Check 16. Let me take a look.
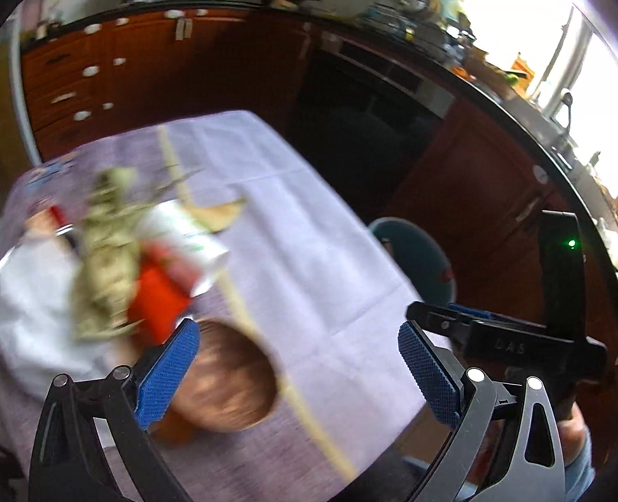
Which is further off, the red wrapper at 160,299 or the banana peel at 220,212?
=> The banana peel is further away.
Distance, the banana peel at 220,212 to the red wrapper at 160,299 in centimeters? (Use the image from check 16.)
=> Straight line: 15.1 cm.
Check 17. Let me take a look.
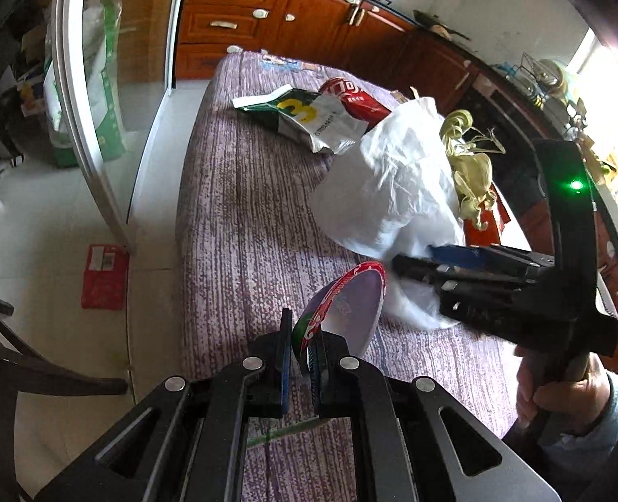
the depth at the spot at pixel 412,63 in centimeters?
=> 101.5 cm from the camera.
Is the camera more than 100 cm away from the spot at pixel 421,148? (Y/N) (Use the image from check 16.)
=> N
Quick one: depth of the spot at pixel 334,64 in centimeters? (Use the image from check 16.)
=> The spot at pixel 334,64 sits about 75.0 cm away.
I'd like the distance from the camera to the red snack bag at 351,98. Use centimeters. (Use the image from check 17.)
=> 23.9 cm.
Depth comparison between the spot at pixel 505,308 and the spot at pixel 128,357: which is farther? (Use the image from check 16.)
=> The more distant is the spot at pixel 505,308.
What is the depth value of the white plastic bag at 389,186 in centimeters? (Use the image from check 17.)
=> Maybe 14.4 cm.
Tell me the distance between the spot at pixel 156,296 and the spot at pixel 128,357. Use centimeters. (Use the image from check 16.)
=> About 6.8 cm apart.
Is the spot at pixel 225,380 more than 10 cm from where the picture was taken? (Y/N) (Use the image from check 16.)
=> Y
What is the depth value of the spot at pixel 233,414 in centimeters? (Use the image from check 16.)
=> Close to 16.9 cm.
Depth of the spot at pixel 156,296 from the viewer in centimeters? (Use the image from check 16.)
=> Somewhere near 17.4 cm.
